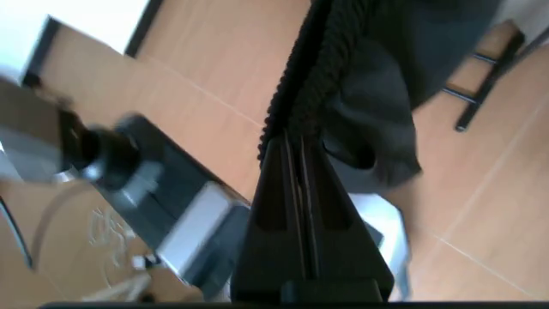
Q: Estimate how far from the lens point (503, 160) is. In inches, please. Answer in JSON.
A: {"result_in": 41.3}
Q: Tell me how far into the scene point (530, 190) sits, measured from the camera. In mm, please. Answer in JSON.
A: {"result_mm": 1011}
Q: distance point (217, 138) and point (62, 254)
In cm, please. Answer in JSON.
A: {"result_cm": 137.7}
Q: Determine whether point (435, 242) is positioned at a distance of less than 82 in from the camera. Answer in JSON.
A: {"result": true}
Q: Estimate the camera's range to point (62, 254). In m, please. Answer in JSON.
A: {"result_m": 1.851}
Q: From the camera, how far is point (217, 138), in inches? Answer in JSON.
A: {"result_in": 60.1}
